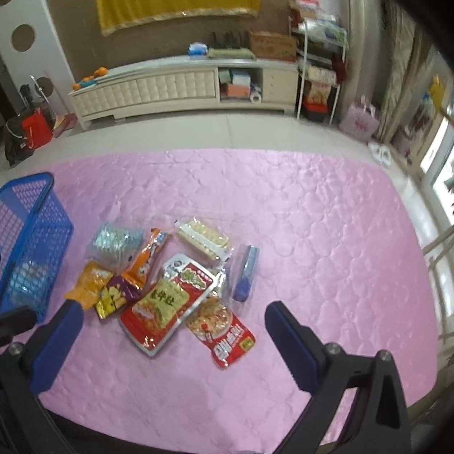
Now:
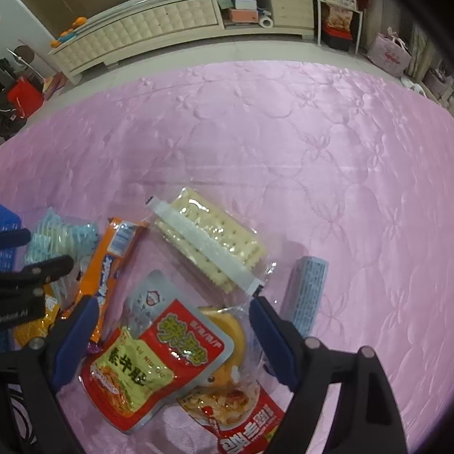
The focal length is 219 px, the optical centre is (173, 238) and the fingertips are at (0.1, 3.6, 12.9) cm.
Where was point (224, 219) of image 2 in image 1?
[212, 232]
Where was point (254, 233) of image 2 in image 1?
[226, 238]
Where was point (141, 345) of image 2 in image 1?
[172, 283]
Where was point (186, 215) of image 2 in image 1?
[195, 229]
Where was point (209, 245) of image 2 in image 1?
[206, 241]
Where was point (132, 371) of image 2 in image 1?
[166, 298]
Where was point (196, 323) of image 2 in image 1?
[200, 271]
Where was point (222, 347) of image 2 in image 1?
[212, 281]
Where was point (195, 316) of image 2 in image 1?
[199, 268]
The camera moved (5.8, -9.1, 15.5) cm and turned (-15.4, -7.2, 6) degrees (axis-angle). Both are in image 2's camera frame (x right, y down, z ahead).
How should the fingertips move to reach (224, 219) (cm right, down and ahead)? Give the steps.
Match in image 1: (212, 232)
Lens distortion: small
With the camera's turn undone = (212, 232) rotated by (15.4, 7.2, -6) degrees = (240, 164)
Parallax in y = 164 - 219 = -55 px
Pixels from centre = 164 - 238 = -74 px
Depth = (focal length × move down - pixels from centre × move ahead) / parallax = (219 × (-9.1) - (-74) × 15.5) / (-55) = (-1992.9 - (-1147)) / (-55) = -845.9 / (-55) = 15.4 cm
Right of the camera = (x - centre x) × depth / focal length = (224 - 173) × 15.4 / 219 = 3.6 cm
Down from the camera = (y - centre y) × depth / focal length = (219 - 238) × 15.4 / 219 = -1.3 cm
From the fingertips = (right, down, depth) - fingertips = (3.6, -1.3, 15.4) - (0.1, 3.6, 12.9) = (3.5, -4.9, 2.5) cm
Between the fingers? no
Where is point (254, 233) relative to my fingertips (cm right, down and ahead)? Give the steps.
Match in image 1: (226, 238)
Lens distortion: small
With the camera's turn undone = (226, 238) rotated by (15.4, 7.2, -6) degrees = (256, 169)
Parallax in y = 169 - 233 = -64 px
Pixels from centre = 169 - 238 = -69 px
Depth = (focal length × move down - pixels from centre × move ahead) / parallax = (219 × (-9.1) - (-69) × 15.5) / (-64) = (-1992.9 - (-1069.5)) / (-64) = -923.4 / (-64) = 14.4 cm
Right of the camera ≈ 5.6 cm
Down from the camera ≈ -0.4 cm
From the fingertips = (right, down, depth) - fingertips = (5.6, -0.4, 14.4) - (0.1, 3.6, 12.9) = (5.5, -4.0, 1.5) cm
Between the fingers? no
